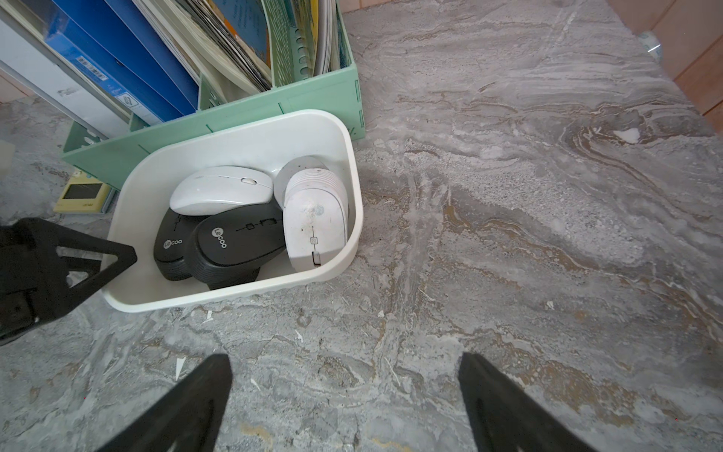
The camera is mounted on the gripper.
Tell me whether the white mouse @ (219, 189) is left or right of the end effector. Left
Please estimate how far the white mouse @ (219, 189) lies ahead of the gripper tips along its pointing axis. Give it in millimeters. 196 mm
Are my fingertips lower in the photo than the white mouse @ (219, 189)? Yes
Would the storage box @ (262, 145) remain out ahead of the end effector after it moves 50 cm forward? No
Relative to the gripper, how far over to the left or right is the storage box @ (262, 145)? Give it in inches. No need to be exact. Left by 4 in
